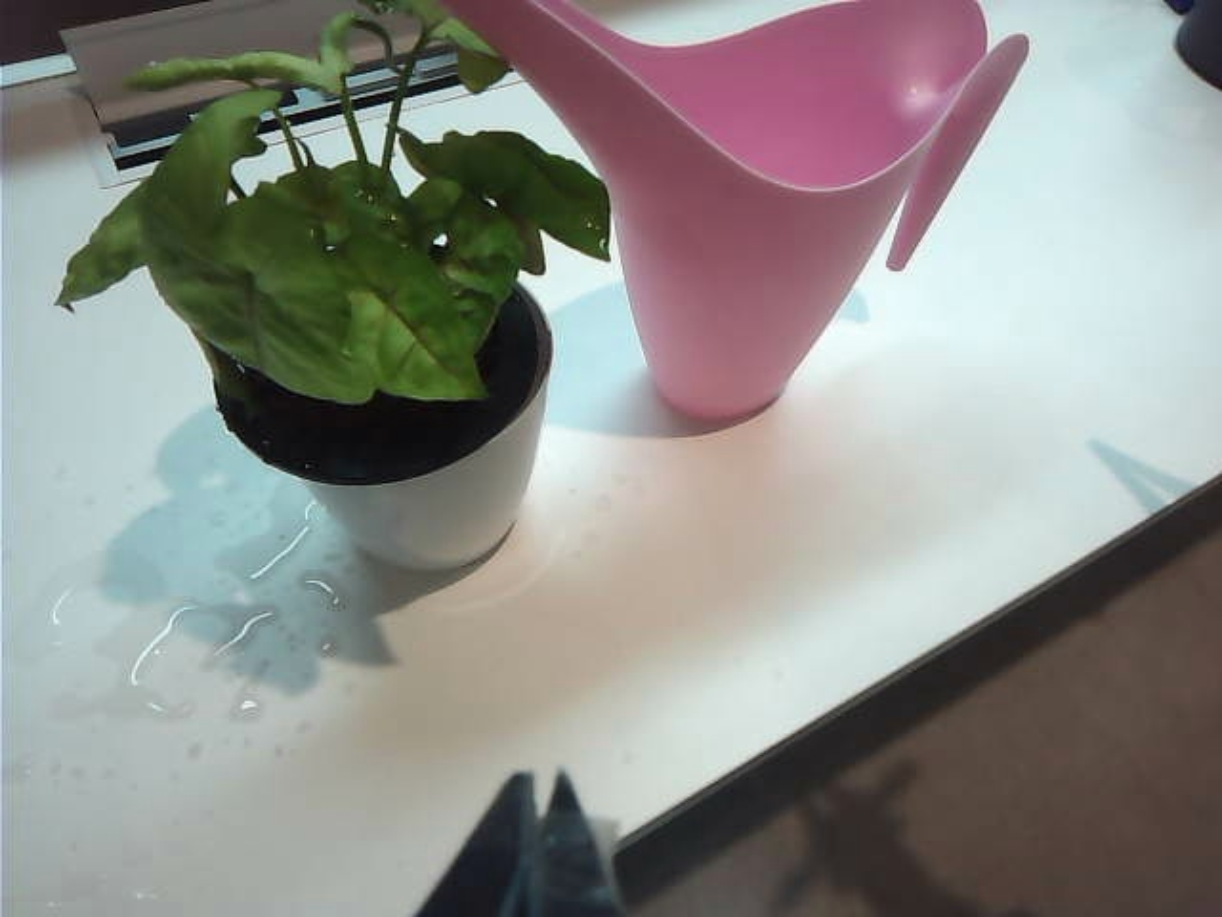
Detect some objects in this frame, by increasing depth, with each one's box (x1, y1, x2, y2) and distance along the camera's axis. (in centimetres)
potted green plant: [57, 0, 609, 567], 25.7 cm
pink watering can: [447, 0, 1027, 418], 32.8 cm

